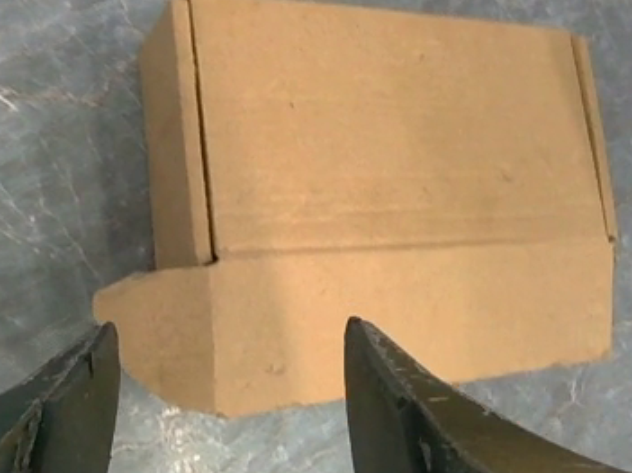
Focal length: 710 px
How far do I need to slide sideways to line up with the plain brown corrugated cardboard box @ x=395, y=168 in cm? Use a full sentence.
The lateral move that lines the hand up with the plain brown corrugated cardboard box @ x=395, y=168 is 5.8 cm right.
What's the along-axis gap between the gripper tips and the plain brown corrugated cardboard box @ x=395, y=168 in cm? Use a full sentence.
Along the tool axis, the plain brown corrugated cardboard box @ x=395, y=168 sits beyond the tool tip by 10.2 cm.
